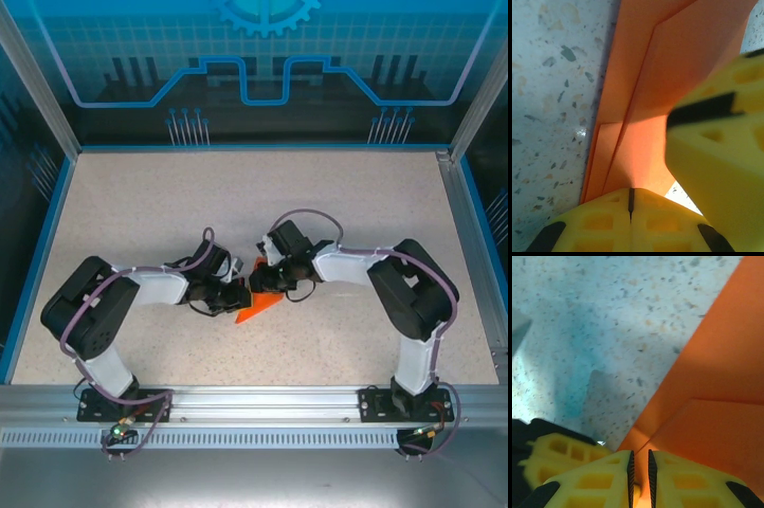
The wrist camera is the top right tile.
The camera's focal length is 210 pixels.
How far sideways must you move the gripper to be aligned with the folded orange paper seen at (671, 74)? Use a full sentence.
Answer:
The off-center distance of the folded orange paper seen at (671, 74) from the gripper centerline is 1.7 cm to the right.
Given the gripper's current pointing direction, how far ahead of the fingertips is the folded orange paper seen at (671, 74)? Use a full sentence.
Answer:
For the fingertips to be even with the folded orange paper seen at (671, 74), the arm must advance 2.0 cm.
